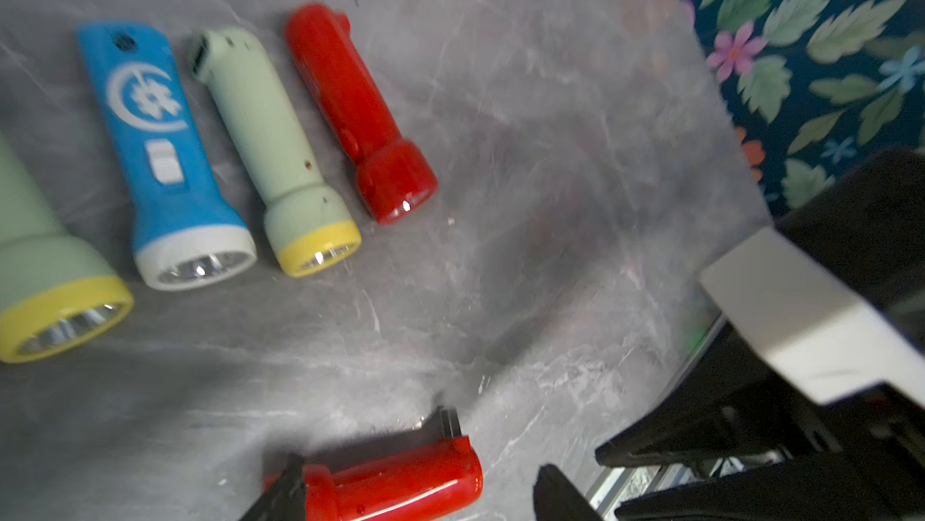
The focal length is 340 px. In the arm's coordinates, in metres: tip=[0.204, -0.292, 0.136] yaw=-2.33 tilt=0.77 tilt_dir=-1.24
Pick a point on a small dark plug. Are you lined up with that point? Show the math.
Small dark plug: at (449, 423)
Where the gripper would land, going straight down: (343, 417)
Offset right in the image: about 0.068 m
Offset up in the image: about -0.007 m
Image right, in the arm's axes = (cos(yaw), sin(yaw)) = (cos(-2.33), sin(-2.33)) = (-0.688, -0.725)
Image up, in the arm's axes = (-sin(yaw), cos(yaw)) = (0.725, -0.688)
Move = offset right * image right + offset up * image up = 0.068 * (-0.688, -0.725) + (-0.007) * (0.725, -0.688) = (-0.052, -0.044) m
Target = tip + move = (0.204, -0.292) + (-0.052, -0.044) = (0.152, -0.336) m
Distance to move = sqrt((-0.052)^2 + (-0.044)^2) = 0.068 m
Lined up (within 0.02 m)? 0.068 >= 0.02, so no
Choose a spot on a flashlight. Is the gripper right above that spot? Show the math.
Flashlight: at (404, 489)
Where the gripper would land, going straight down: (343, 417)
Offset right in the image: about 0.027 m
Offset up in the image: about -0.031 m
Image right, in the arm's axes = (cos(yaw), sin(yaw)) = (cos(-2.33), sin(-2.33)) = (-0.688, -0.725)
Image up, in the arm's axes = (-sin(yaw), cos(yaw)) = (0.725, -0.688)
Move = offset right * image right + offset up * image up = 0.027 * (-0.688, -0.725) + (-0.031) * (0.725, -0.688) = (-0.041, 0.002) m
Target = tip + move = (0.204, -0.292) + (-0.041, 0.002) = (0.163, -0.290) m
Distance to move = sqrt((-0.041)^2 + 0.002^2) = 0.041 m
Lined up (within 0.02 m)? 0.041 >= 0.02, so no
